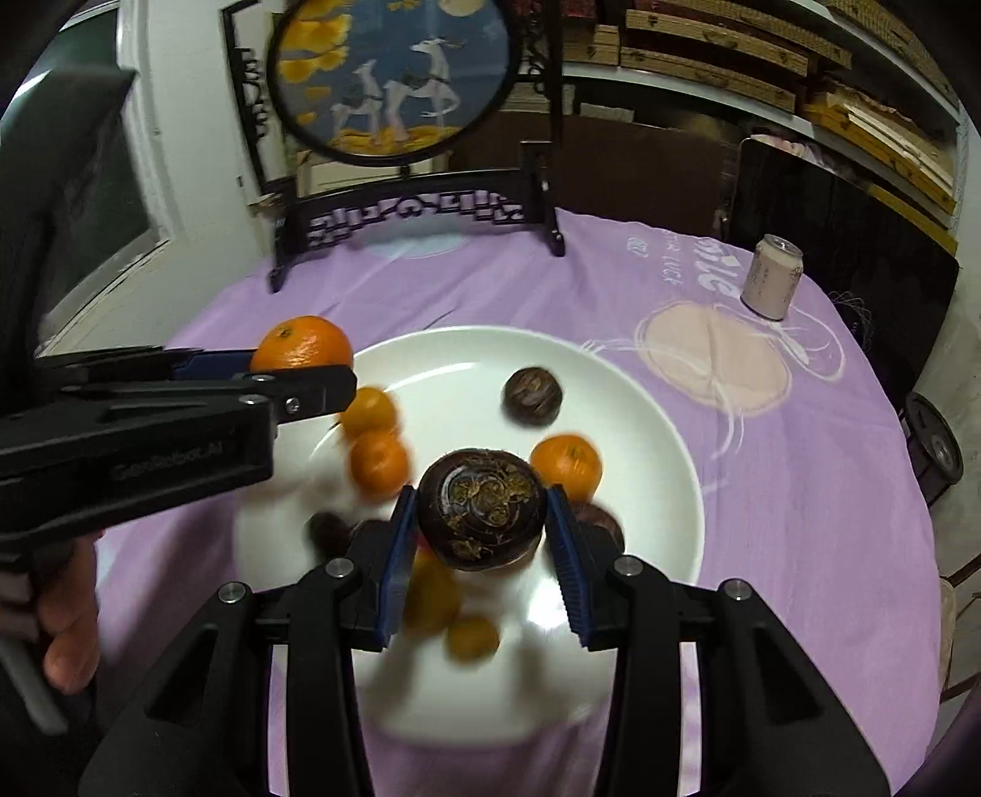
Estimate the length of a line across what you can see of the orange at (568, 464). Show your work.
Real size ≈ 3.8 cm
Opposite edges: (538, 444), (598, 484)
Apparent size = √((598 - 538)² + (484 - 444)²) = 72 px
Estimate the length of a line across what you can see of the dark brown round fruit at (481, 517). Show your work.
Real size ≈ 3.8 cm
Opposite edges: (481, 449), (481, 569)
Apparent size = 569 - 449 = 120 px
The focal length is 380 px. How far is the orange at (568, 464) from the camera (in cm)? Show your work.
Depth = focal length × real size / apparent size = 380 × 3.8 / 72 = 20.1 cm
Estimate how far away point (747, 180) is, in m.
0.698
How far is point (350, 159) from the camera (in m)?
0.384
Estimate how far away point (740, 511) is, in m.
0.196
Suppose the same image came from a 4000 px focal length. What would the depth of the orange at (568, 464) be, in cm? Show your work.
Depth = focal length × real size / apparent size = 4000 × 3.8 / 72 = 211.1 cm
